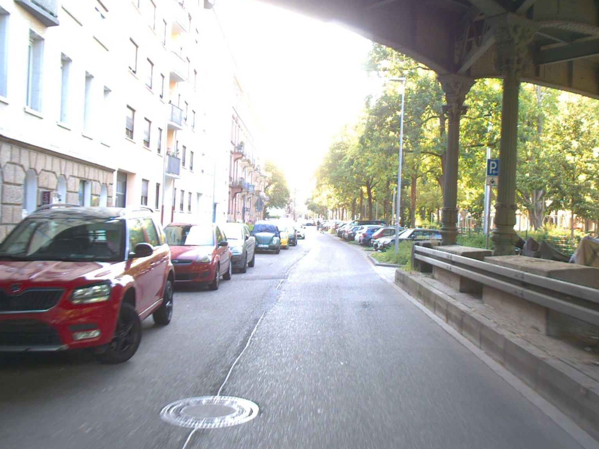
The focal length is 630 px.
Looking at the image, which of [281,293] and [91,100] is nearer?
[281,293]

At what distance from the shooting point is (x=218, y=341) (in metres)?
8.16

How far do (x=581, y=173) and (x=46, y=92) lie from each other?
970 inches

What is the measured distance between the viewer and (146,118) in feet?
98.0

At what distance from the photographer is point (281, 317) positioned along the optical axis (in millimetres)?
10415

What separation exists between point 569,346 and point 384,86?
25913 millimetres

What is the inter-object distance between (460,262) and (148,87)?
23.2 m

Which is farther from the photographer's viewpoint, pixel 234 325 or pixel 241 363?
pixel 234 325

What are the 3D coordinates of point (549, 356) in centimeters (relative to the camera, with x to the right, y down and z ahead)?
(240, 120, 597)

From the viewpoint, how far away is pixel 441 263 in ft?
40.8

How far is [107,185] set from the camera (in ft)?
77.9

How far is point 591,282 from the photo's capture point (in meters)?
6.83

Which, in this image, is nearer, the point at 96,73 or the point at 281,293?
the point at 281,293

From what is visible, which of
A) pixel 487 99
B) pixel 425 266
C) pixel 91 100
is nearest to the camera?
pixel 425 266

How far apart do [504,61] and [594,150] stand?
78.2 ft

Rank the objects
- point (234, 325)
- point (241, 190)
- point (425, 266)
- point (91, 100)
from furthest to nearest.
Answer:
point (241, 190)
point (91, 100)
point (425, 266)
point (234, 325)

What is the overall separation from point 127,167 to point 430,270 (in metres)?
15.8

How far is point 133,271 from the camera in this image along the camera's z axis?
7.23 m

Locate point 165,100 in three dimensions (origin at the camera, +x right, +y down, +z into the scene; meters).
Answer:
(-7.18, -6.31, 34.01)

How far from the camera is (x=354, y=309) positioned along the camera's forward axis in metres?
11.3

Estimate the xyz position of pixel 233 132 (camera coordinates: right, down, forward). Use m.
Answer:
(-7.22, -9.58, 69.01)

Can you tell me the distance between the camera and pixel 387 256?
84.0 feet

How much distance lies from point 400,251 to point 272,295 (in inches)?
518
